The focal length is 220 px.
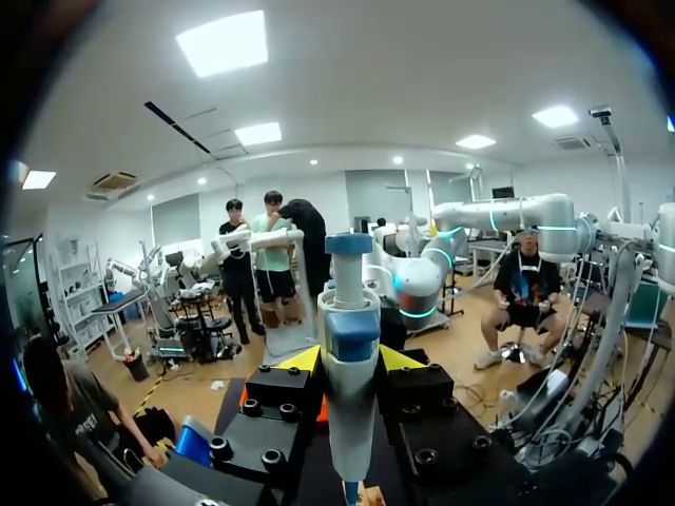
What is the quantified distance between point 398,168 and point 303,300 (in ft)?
15.384

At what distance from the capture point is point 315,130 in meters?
2.803

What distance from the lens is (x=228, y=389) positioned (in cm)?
60.8

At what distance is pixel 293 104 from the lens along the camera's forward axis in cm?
196.3

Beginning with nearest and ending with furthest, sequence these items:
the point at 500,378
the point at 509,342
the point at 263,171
the point at 500,378, the point at 509,342, the point at 263,171

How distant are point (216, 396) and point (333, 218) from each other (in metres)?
4.611

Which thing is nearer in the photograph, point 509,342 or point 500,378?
point 500,378

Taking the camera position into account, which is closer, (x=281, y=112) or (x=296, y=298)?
(x=281, y=112)

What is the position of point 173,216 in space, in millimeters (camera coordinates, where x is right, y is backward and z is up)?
(-4436, -4354, 1196)

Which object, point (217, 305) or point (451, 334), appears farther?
point (217, 305)

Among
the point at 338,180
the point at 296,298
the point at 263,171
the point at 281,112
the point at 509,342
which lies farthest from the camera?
the point at 338,180

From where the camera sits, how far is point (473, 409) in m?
1.108

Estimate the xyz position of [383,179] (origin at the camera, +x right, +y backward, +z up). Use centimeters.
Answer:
(94.8, -557.1, 220.9)

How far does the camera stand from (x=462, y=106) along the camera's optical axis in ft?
6.728

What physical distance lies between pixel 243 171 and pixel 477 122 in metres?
4.246

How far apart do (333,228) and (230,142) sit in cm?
328.3

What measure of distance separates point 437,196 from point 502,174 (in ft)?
7.668

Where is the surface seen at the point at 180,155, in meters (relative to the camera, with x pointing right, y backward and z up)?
(-2.464, -2.339, 1.600)

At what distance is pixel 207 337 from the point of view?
2288mm

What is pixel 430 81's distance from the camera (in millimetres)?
1585

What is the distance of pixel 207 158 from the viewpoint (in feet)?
9.372

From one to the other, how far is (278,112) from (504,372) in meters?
3.456

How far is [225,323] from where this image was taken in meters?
2.121
